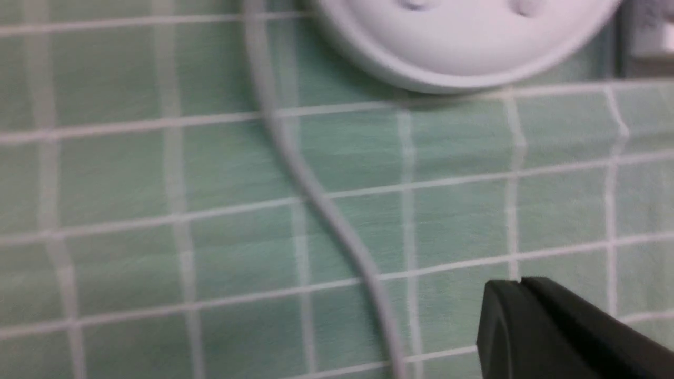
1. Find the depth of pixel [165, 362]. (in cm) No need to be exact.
21 cm
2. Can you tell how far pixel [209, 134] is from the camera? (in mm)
200 mm
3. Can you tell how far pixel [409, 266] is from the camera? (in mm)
218 mm
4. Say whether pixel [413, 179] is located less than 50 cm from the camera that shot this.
yes
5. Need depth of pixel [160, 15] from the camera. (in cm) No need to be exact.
19 cm
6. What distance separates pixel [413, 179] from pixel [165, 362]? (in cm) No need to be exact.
14 cm
